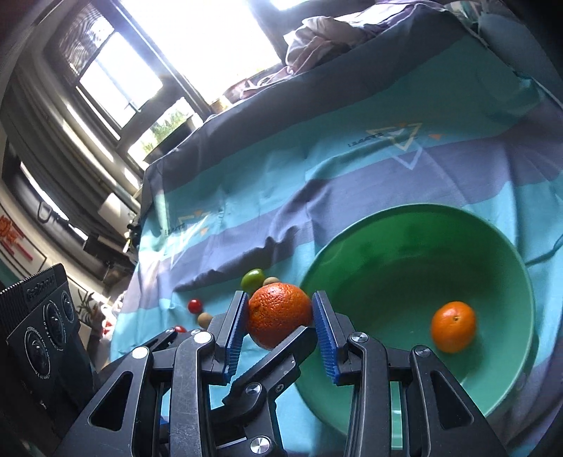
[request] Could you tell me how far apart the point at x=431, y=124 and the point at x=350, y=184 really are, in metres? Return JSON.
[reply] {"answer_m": 0.270}
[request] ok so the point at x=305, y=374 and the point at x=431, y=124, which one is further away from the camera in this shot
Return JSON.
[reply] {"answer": "point at x=431, y=124"}
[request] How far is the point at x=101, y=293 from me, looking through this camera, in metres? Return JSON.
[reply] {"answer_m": 1.826}
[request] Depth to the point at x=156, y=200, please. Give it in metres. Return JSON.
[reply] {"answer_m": 0.653}
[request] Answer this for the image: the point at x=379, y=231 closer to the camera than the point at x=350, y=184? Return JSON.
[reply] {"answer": true}
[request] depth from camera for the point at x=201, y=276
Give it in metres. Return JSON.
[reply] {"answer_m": 0.373}
